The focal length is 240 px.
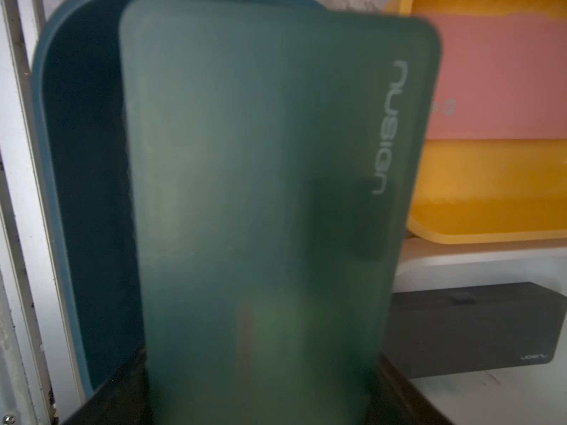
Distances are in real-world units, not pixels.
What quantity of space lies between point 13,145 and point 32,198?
38 millimetres

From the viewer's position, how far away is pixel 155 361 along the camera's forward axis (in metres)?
0.067

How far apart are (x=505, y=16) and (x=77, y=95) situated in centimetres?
27.5

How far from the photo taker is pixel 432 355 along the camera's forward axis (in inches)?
9.01

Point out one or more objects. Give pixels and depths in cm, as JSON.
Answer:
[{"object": "dark green pencil case", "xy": [273, 183], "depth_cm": 5.9}, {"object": "teal tub", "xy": [81, 183], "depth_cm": 12.4}]

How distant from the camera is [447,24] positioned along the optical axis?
0.559 feet

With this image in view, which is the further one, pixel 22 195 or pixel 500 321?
pixel 500 321

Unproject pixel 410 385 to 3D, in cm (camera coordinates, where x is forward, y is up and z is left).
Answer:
(7.1, -4.5, -3.5)

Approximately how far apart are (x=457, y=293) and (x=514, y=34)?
0.624 ft

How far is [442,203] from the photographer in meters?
0.222

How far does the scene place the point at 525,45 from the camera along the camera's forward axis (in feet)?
0.606

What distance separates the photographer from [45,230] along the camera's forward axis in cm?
16.9

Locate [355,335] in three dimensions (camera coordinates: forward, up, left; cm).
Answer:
(7.3, -3.4, -2.1)

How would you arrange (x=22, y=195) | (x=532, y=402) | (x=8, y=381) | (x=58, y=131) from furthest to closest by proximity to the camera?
(x=532, y=402) → (x=8, y=381) → (x=22, y=195) → (x=58, y=131)

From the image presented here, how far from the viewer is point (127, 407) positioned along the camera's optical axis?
6.2 centimetres

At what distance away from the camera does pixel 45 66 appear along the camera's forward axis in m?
0.096

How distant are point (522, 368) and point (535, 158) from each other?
19.3 centimetres

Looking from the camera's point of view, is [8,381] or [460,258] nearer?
[460,258]
